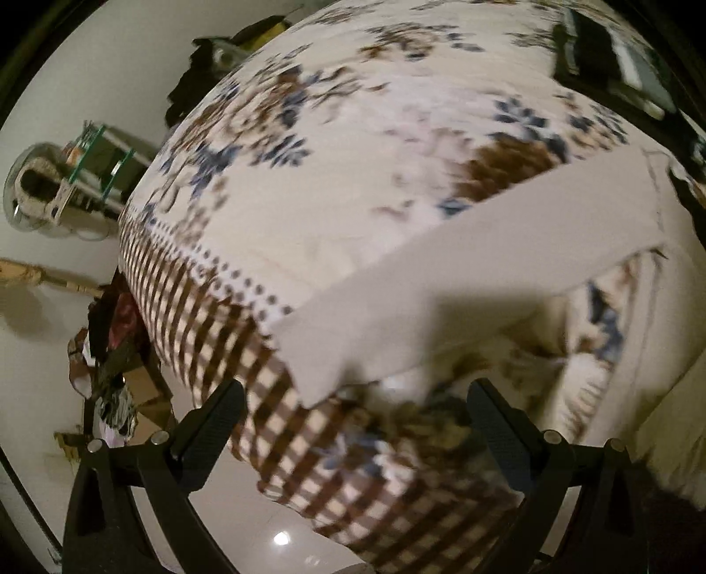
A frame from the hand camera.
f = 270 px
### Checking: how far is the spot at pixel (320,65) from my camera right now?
The camera is 12.6 inches from the spot at pixel (320,65).

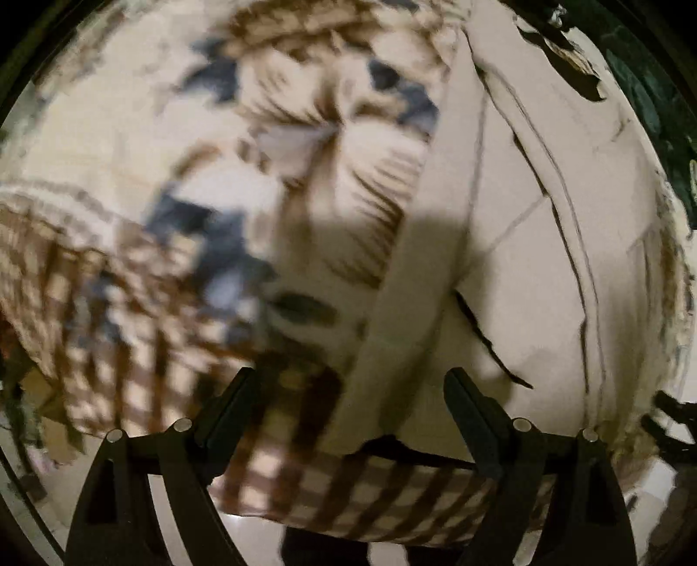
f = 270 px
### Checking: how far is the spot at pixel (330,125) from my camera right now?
The camera is 4.2 inches from the spot at pixel (330,125).

